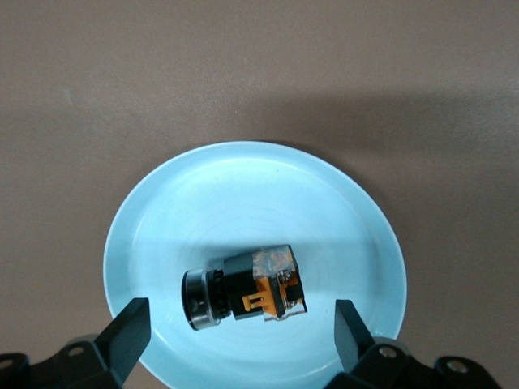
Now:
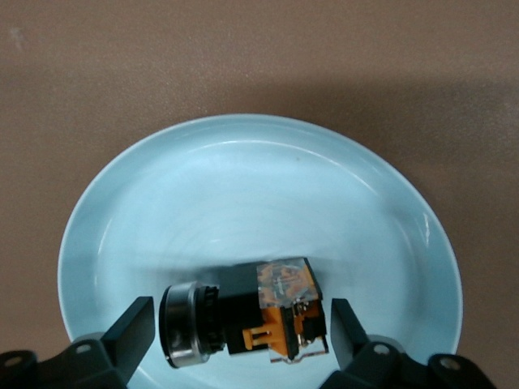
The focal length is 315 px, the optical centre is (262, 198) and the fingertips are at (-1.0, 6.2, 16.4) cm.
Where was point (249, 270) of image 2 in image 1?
[246, 256]
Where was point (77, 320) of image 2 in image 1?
[117, 293]
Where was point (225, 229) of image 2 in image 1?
[227, 226]
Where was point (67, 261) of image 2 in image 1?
[110, 256]
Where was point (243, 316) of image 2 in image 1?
[242, 287]
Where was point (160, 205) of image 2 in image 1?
[176, 211]
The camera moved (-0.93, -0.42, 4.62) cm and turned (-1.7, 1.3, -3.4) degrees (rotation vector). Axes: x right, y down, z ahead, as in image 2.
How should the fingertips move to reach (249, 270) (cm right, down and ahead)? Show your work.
Same point in image 1: (246, 256)
Lens distortion: small
With the camera's turn undone = (246, 256) rotated by (1.7, -1.3, 3.4) degrees = (236, 245)
Disparity in y = 245 - 270 = -25 px
Pixels from centre = 245 - 198 = 47 px
Depth = (focal length × move down - pixels from centre × move ahead) / disparity = (315 × (-0.42) - 47 × 4.62) / (-25) = (-132.3 - 217.14) / (-25) = -349.44 / (-25) = 14.0 cm
Right of the camera = (x - centre x) × depth / focal length = (249 - 262) × 14.0 / 315 = -0.6 cm
Down from the camera = (y - centre y) × depth / focal length = (270 - 198) × 14.0 / 315 = 3.2 cm
From the fingertips = (right, down, depth) - fingertips = (-0.6, 3.2, 14.0) - (-1.0, 6.2, 16.4) = (0.4, -3.0, -2.4) cm
If I closed now, would that point be between the fingertips? no
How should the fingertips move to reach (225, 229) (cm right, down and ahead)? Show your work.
Same point in image 1: (227, 226)
Lens distortion: small
With the camera's turn undone = (227, 226) rotated by (1.7, -1.3, 3.4) degrees = (219, 214)
Disparity in y = 214 - 229 = -15 px
Pixels from centre = 214 - 198 = 16 px
Depth = (focal length × move down - pixels from centre × move ahead) / disparity = (315 × (-0.42) - 16 × 4.62) / (-15) = (-132.3 - 73.92) / (-15) = -206.22 / (-15) = 13.7 cm
Right of the camera = (x - centre x) × depth / focal length = (225 - 262) × 13.7 / 315 = -1.6 cm
Down from the camera = (y - centre y) × depth / focal length = (229 - 198) × 13.7 / 315 = 1.3 cm
From the fingertips = (right, down, depth) - fingertips = (-1.6, 1.3, 13.7) - (-1.0, 6.2, 16.4) = (-0.6, -4.9, -2.7) cm
If I closed now, would that point be between the fingertips? no
